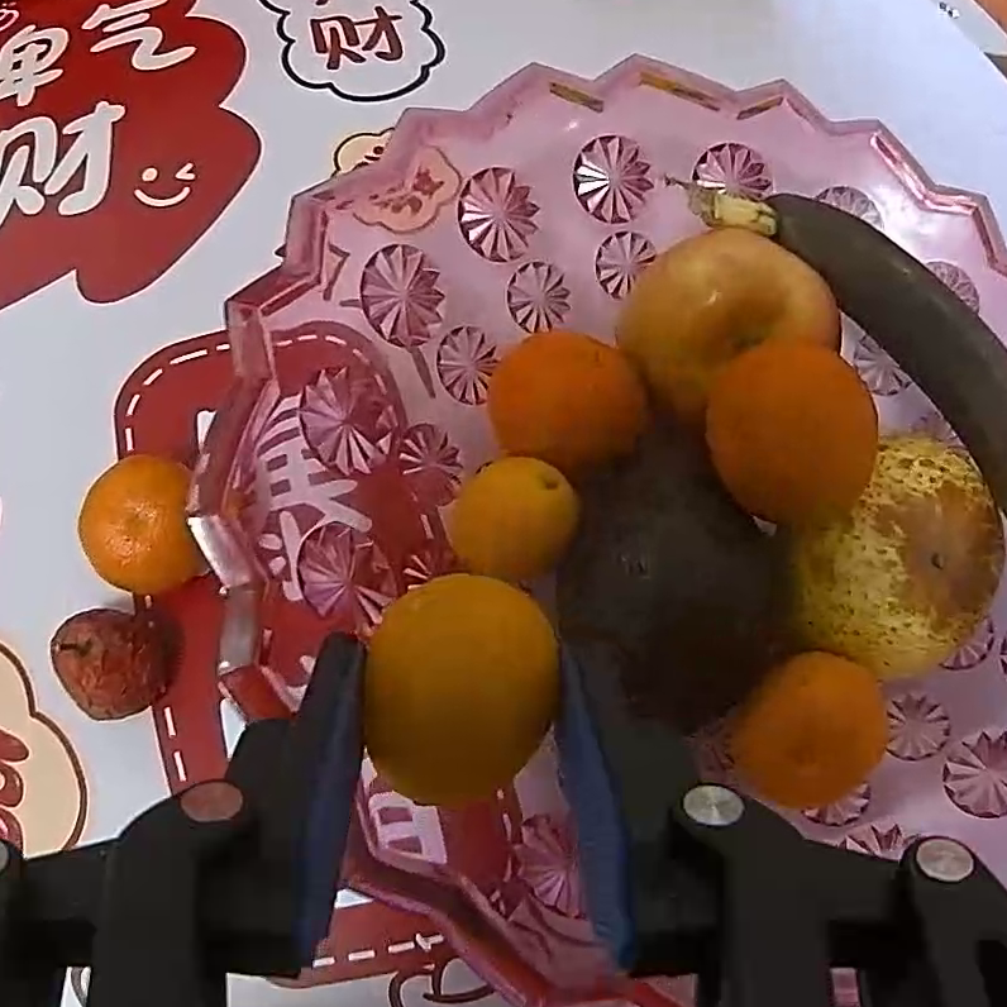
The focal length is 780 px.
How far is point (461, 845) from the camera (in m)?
0.143
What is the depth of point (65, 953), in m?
0.063
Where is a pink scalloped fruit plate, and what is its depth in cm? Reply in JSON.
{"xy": [505, 218], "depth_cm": 22.8}
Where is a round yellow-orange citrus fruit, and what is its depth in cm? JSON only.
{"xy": [463, 657], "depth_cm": 10.5}
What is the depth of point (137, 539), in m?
0.196
